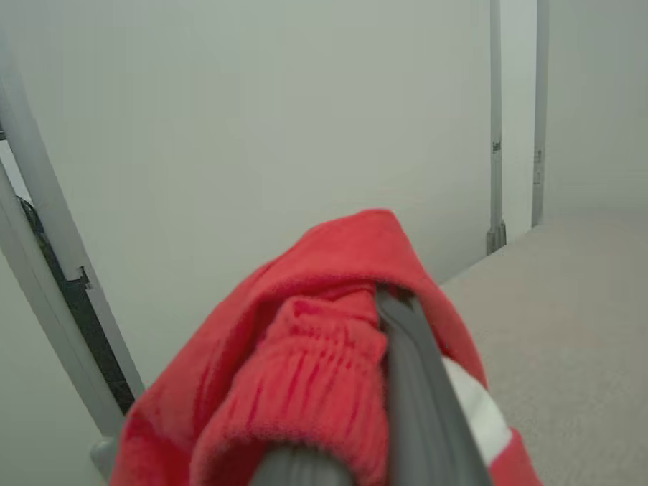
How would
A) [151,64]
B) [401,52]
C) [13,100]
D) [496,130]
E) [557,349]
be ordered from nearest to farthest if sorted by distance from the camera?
[557,349] < [13,100] < [151,64] < [401,52] < [496,130]

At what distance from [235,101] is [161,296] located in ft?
1.028

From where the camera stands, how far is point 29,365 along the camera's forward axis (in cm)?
48.5

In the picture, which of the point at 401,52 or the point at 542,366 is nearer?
the point at 542,366

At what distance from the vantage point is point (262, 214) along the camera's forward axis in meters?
0.614

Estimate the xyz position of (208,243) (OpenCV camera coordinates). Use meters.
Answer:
(-0.179, 0.000, 0.576)

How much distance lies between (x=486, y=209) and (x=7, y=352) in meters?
1.047

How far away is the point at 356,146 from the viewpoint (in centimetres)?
68.7

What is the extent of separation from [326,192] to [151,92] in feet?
1.032

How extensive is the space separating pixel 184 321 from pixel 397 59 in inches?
24.83

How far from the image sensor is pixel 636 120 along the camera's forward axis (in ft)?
2.233

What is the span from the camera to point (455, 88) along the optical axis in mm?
809

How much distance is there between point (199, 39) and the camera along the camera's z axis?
1.656 feet

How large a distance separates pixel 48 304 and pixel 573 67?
1.107m

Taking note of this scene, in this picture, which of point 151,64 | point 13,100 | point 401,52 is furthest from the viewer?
point 401,52

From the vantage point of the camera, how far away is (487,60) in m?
0.853

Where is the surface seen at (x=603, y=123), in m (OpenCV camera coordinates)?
(0.666, -0.287, 0.739)

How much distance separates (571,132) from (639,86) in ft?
0.560

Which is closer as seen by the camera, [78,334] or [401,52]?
[78,334]

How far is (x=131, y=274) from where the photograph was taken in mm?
530

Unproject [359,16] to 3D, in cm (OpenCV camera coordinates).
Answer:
(6.4, -41.6, 62.6)

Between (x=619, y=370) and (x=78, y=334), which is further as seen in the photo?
(x=78, y=334)

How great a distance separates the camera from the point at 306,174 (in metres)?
0.643
